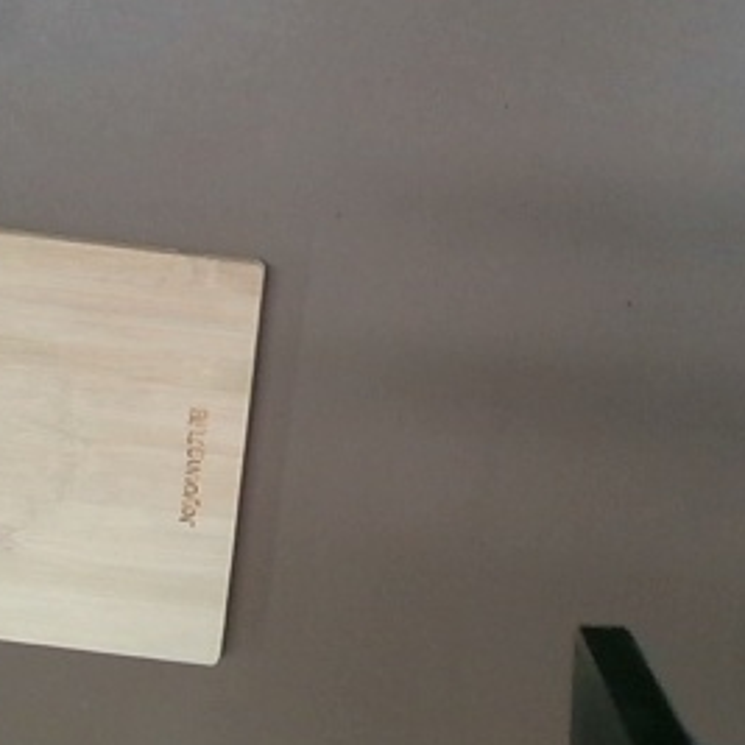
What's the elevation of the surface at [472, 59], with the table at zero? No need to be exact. 0 mm
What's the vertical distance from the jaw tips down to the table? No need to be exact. 432 mm
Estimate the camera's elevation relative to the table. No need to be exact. 581 mm
